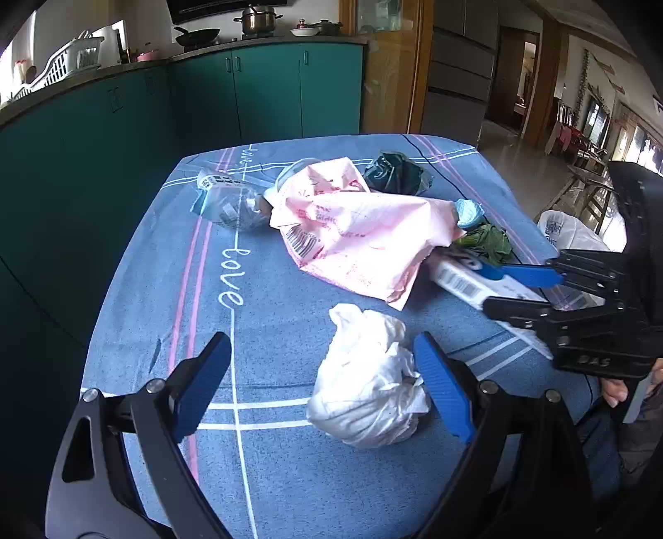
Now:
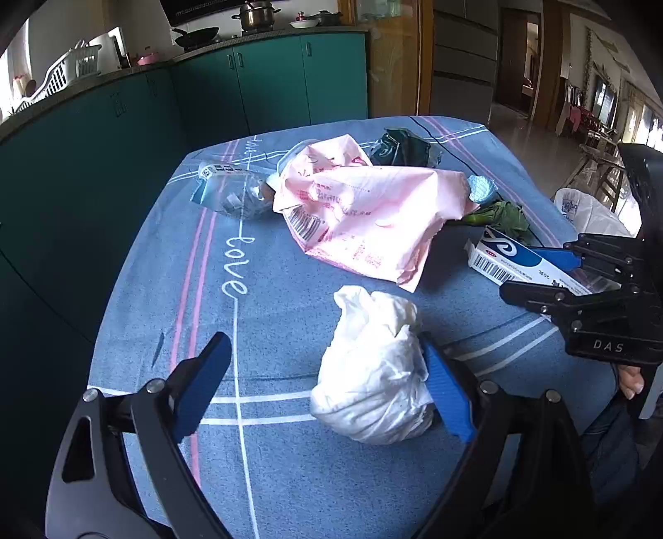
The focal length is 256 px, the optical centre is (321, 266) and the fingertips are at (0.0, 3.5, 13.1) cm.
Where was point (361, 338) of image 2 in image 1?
[354, 352]
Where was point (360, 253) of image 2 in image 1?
[353, 271]
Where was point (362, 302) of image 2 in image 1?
[355, 319]
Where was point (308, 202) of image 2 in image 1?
[306, 220]
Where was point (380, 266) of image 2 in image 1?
[371, 285]
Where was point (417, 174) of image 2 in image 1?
[411, 203]
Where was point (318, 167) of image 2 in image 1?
[319, 189]
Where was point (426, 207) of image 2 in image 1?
[417, 233]
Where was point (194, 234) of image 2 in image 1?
[190, 242]
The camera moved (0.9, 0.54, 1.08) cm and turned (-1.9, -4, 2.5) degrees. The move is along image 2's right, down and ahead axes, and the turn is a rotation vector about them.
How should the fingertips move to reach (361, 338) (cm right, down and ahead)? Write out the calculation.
Same point in image 1: (354, 352)
Lens distortion: too large to triangulate
Depth ~ 10.4 cm
Right of the camera = (x - centre x) * depth / focal length = (361 - 321) * 10.4 / 256 = 1.6 cm
Down from the camera = (y - centre y) * depth / focal length = (338 - 266) * 10.4 / 256 = 2.9 cm
Offset = (right, down, depth) - fingertips = (1.6, 2.9, 10.4) - (0.0, 3.5, 13.1) = (1.6, -0.6, -2.7) cm
If I closed now, would that point be between the fingertips? maybe
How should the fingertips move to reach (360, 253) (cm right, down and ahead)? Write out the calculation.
Same point in image 1: (353, 271)
Lens distortion: small
With the camera's turn undone = (353, 271) rotated by (1.9, 4, -2.5) degrees = (371, 261)
Disparity in x = 371 - 360 = 11 px
Pixels from centre = 371 - 321 = 50 px
Depth = (focal length * move right - pixels from centre * move ahead) / disparity = (256 * 0.9 - 50 * 1.08) / 11 = (230.4 - 54) / 11 = 176.4 / 11 = 16.0 cm
Right of the camera = (x - centre x) * depth / focal length = (360 - 321) * 16.0 / 256 = 2.4 cm
Down from the camera = (y - centre y) * depth / focal length = (253 - 266) * 16.0 / 256 = -0.8 cm
Offset = (right, down, depth) - fingertips = (2.4, -0.8, 16.0) - (0.0, 3.5, 13.1) = (2.4, -4.3, 2.9) cm
If I closed now, would that point be between the fingertips? no
